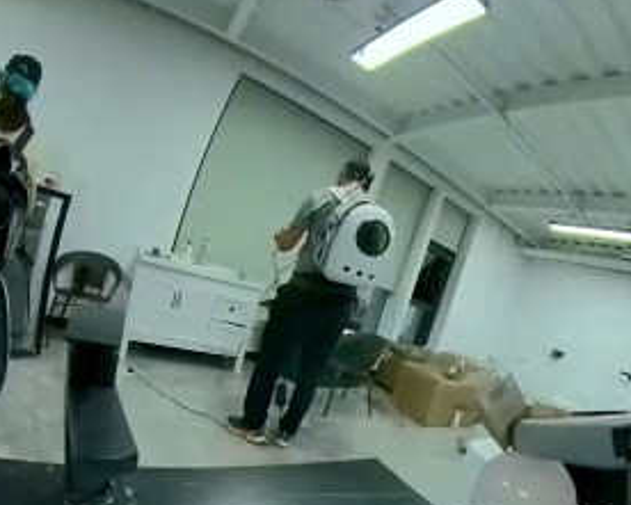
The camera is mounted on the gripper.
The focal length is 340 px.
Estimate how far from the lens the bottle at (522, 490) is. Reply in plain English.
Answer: Close to 0.5 ft.
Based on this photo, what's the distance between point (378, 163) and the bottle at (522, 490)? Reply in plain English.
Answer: I get 13.0 ft.
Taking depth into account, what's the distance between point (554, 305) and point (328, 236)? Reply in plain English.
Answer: Best guess: 12.8 ft.
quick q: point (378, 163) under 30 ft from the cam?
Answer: Yes.
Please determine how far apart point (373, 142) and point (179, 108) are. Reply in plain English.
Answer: About 6.4 ft, straight-line.
